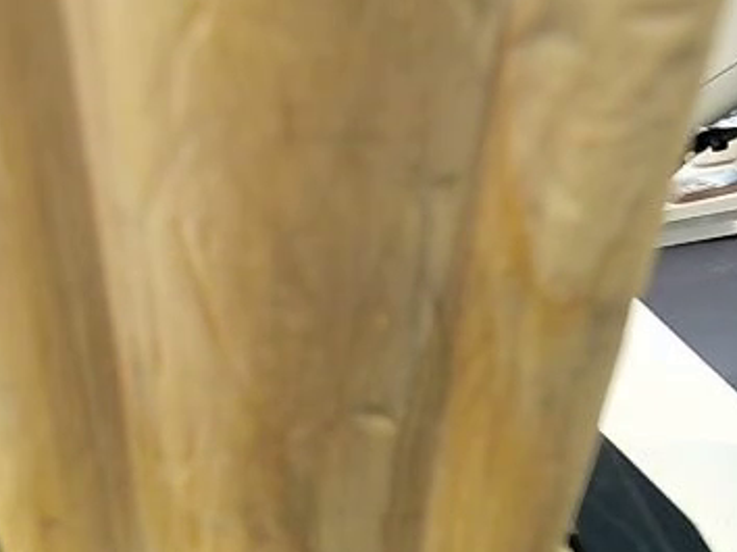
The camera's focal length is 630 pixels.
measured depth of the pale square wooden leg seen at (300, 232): 0.055 m.
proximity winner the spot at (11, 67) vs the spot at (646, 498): The spot at (11, 67).
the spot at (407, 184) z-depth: 0.055 m.
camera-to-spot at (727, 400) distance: 0.409 m.
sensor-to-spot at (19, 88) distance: 0.052 m.
